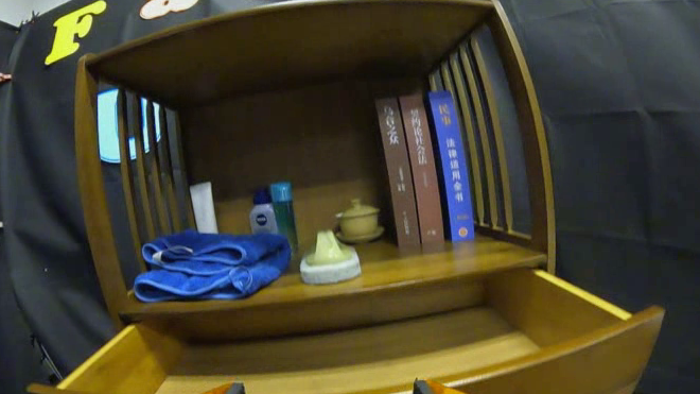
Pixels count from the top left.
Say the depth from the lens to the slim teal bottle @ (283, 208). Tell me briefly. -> 61.7 centimeters, roughly.
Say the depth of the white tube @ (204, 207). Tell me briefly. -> 60.9 centimeters, roughly.
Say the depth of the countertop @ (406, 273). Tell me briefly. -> 38.6 centimeters, roughly.
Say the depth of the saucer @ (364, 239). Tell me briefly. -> 60.5 centimeters, roughly.
